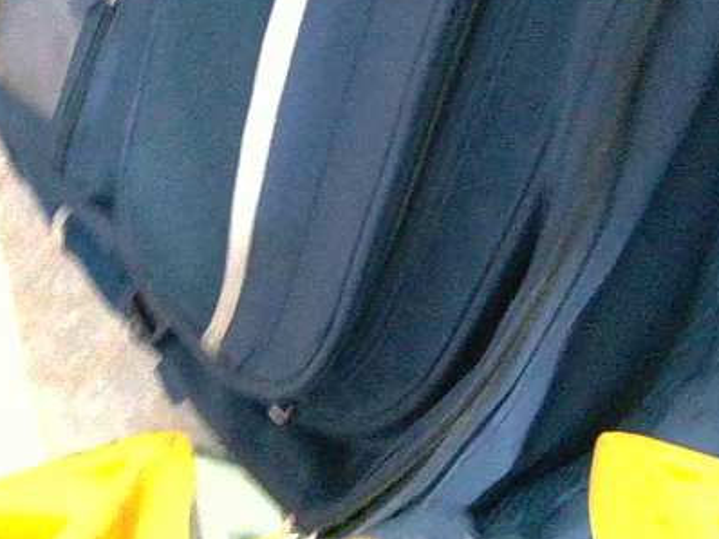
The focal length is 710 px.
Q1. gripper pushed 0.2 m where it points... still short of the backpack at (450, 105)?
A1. no

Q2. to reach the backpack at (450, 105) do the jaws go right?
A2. yes

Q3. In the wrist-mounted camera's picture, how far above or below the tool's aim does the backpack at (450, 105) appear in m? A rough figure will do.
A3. up: 0.01 m

